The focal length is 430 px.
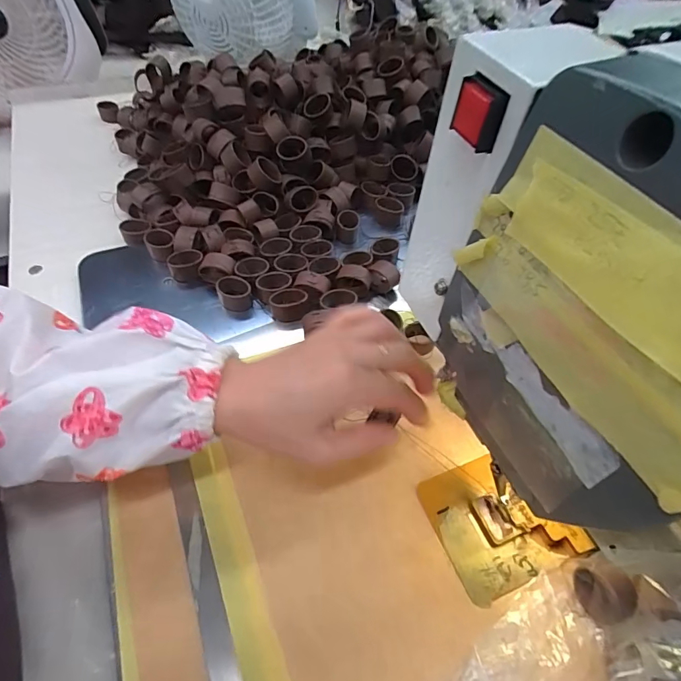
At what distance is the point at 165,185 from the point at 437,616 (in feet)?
1.451

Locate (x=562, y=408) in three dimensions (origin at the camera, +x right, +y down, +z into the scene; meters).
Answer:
(0.073, 0.023, 0.141)

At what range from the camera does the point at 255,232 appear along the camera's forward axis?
1.356 feet

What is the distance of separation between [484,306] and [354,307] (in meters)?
0.125

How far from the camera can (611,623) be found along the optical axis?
245 mm

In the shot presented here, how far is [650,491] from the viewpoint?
117mm

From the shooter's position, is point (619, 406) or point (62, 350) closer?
point (619, 406)

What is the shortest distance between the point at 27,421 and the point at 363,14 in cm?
122.1

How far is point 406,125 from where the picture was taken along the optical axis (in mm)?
499

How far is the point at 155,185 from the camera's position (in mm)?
440

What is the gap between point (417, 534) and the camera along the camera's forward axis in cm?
28.0

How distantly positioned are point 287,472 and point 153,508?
8.9 centimetres

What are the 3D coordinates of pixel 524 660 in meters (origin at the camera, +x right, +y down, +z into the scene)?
(0.103, 0.179, 0.239)

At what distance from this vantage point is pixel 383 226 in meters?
0.463

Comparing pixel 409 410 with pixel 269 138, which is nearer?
pixel 409 410

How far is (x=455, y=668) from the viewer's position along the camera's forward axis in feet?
0.775

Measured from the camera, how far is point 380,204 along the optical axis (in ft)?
1.530

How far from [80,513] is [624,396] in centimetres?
31.4

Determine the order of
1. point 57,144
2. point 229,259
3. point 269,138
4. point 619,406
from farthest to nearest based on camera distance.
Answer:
point 57,144 > point 269,138 > point 229,259 > point 619,406

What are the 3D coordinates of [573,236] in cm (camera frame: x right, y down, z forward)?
(6.6, -3.0, 12.2)

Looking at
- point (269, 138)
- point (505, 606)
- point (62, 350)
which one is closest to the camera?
point (62, 350)

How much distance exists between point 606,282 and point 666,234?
0.017m

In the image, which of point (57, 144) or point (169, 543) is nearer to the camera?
point (169, 543)
